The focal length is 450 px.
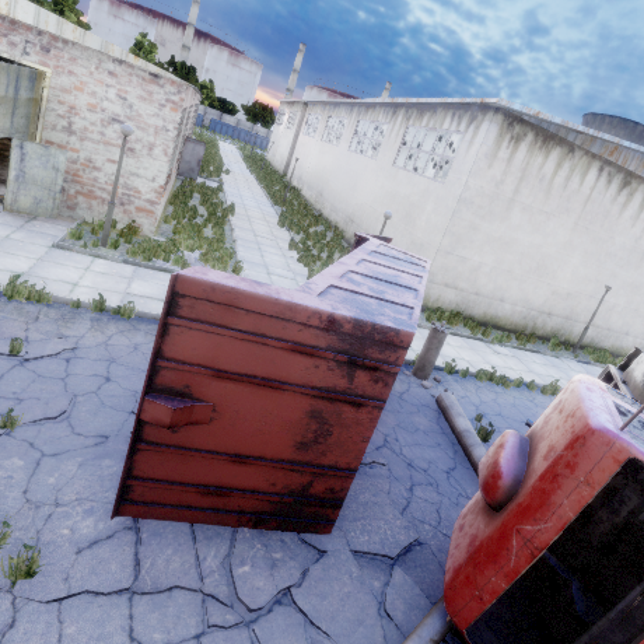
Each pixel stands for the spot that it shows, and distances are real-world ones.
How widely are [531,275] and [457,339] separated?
518cm

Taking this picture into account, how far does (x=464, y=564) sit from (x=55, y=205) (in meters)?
13.8

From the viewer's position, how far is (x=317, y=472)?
574 centimetres

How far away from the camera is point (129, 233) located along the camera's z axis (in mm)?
14720

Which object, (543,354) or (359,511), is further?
(543,354)

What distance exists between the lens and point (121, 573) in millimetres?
4994

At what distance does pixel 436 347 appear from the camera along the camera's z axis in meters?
11.4

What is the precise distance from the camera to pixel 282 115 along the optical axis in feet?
186

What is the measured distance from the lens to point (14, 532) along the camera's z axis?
5.11m

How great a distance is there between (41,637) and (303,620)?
2.42 m

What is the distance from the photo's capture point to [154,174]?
14447 mm

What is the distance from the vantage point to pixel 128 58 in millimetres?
12702

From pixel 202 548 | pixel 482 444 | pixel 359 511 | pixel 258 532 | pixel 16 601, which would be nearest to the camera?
pixel 16 601

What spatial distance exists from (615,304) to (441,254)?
32.4ft

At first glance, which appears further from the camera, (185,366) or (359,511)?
(359,511)

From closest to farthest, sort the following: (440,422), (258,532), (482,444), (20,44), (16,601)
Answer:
(16,601) < (258,532) < (482,444) < (440,422) < (20,44)

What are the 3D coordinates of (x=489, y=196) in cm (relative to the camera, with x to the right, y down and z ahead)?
(633, -474, 1607)

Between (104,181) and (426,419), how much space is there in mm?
11982

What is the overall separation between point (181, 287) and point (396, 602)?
4.51 metres

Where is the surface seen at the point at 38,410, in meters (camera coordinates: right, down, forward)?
(-3.93, 1.21, 6.74)

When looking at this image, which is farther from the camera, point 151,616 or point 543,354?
point 543,354

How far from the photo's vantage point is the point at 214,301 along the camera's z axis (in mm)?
4631

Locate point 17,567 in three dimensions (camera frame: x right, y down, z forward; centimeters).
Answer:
(-287, 231, 472)
